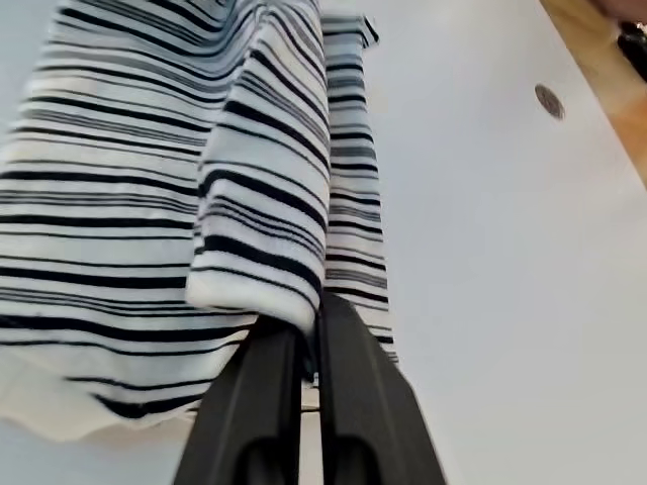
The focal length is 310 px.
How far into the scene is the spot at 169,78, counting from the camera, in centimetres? 15.7 cm
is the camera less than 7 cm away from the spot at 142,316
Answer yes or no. no
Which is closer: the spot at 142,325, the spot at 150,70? the spot at 142,325
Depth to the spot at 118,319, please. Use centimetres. 11.5 cm
